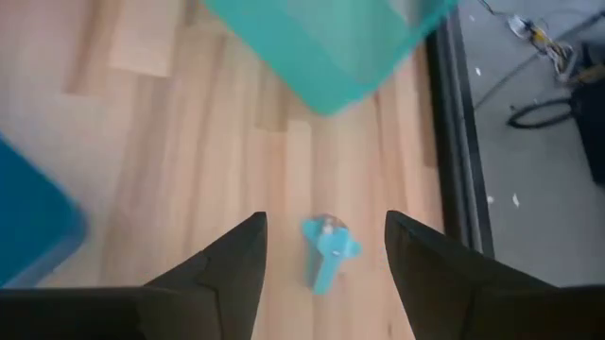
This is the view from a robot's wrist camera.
where's the light blue staple remover from the tool tip, lateral vertical and depth
1.3 centimeters right, then 6.4 centimeters down, then 7.9 centimeters forward

